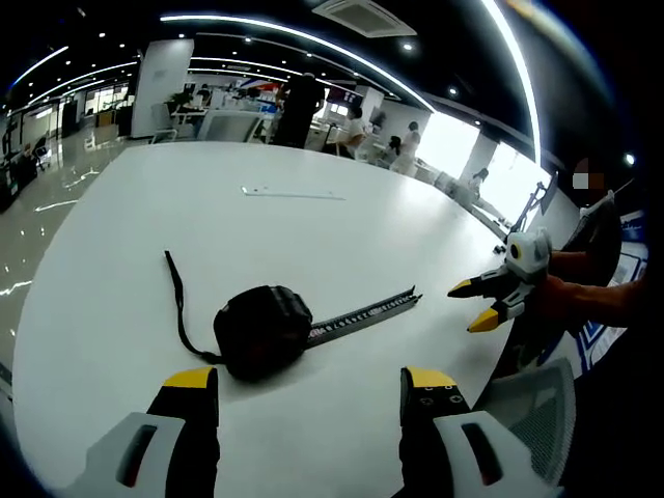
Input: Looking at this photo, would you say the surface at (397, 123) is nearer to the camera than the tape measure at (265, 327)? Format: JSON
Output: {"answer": false}
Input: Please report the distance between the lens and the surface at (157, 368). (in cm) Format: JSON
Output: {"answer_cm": 16.1}
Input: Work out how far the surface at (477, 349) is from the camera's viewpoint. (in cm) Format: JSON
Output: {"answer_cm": 29.2}
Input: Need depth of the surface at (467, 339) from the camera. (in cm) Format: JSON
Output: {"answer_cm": 30.5}
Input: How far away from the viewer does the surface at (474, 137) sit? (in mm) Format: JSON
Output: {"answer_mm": 3527}
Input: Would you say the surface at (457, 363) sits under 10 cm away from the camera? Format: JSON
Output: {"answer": false}
